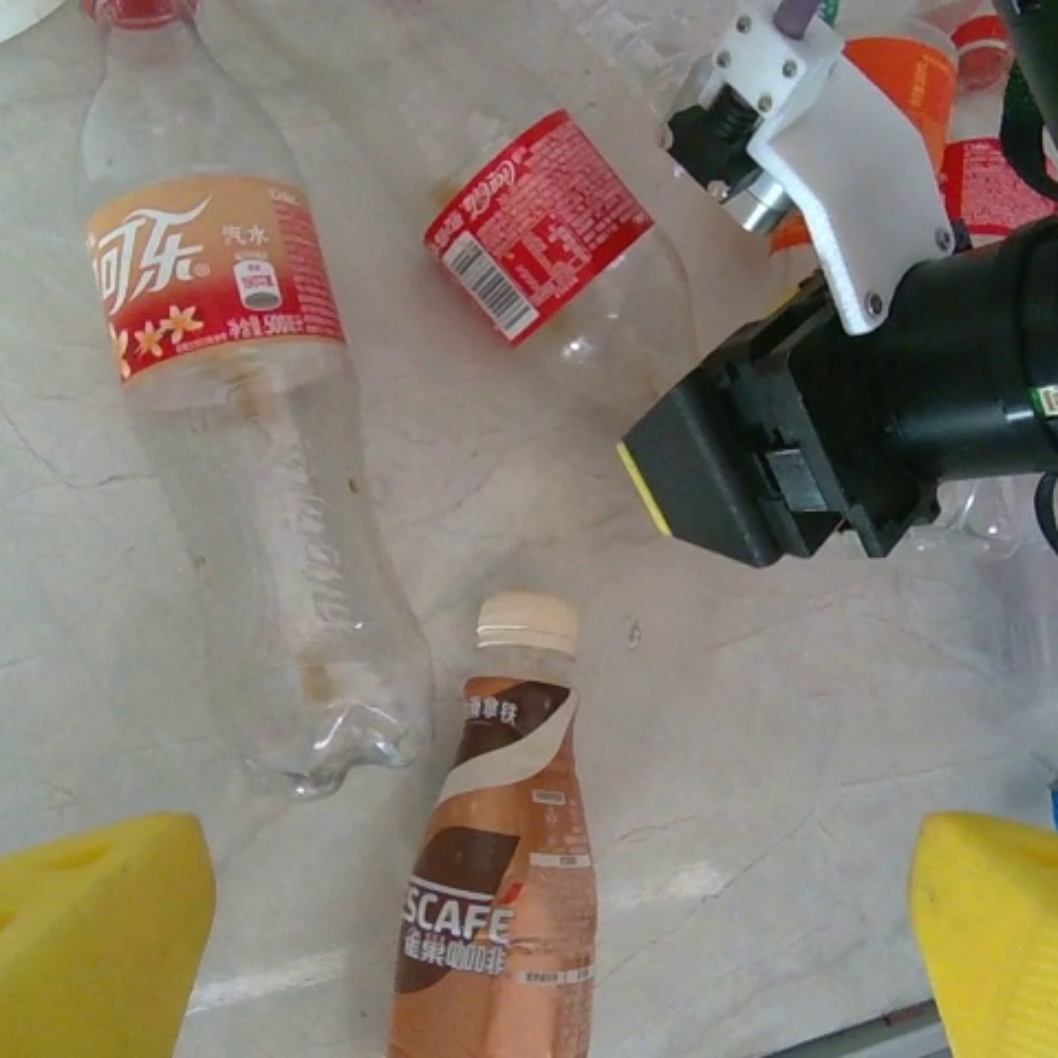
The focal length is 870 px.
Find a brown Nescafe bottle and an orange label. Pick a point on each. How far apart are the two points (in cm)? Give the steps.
Brown Nescafe bottle: at (503, 862), depth ≈ 24.4 cm
Orange label: at (214, 276), depth ≈ 21.7 cm
Offset in the image plane ≈ 17.3 cm
Depth offset = 24.4 − 21.7 = 2.7 cm
Total distance = √(offset in the image plane² + depth offset²) = √(17.3² + 2.7²) = 17.5 cm
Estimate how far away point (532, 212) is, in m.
0.256
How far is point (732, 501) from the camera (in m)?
0.238
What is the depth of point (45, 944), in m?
0.065
